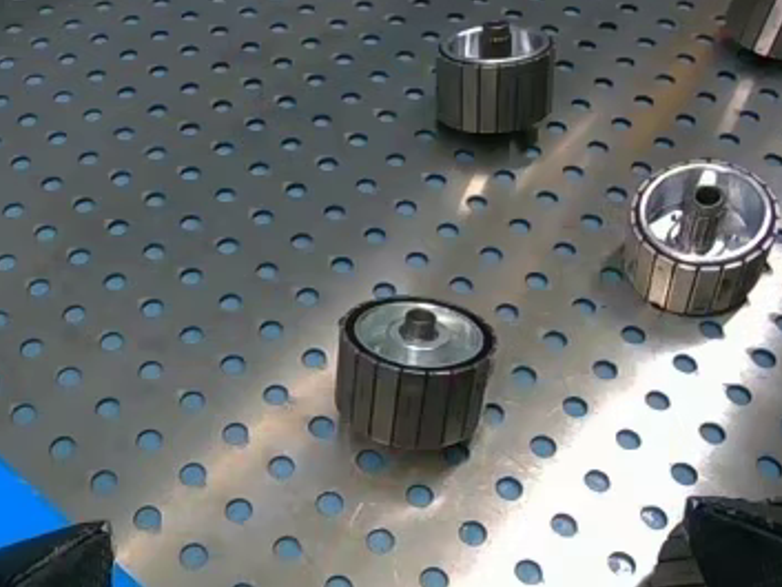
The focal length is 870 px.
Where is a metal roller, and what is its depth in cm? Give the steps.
Pixel: (415, 357)
Endpoints: (337, 368), (487, 378)
Apparent size = sqrt((487 - 337)^2 + (378 - 368)^2) = 150 px
Actual size: about 3.7 cm
Distance from the camera = focal length * actual size / apparent size = 870 * 3.7 / 150 = 21.5 cm
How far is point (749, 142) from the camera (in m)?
0.300
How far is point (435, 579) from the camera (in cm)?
20.8
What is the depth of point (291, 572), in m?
0.208
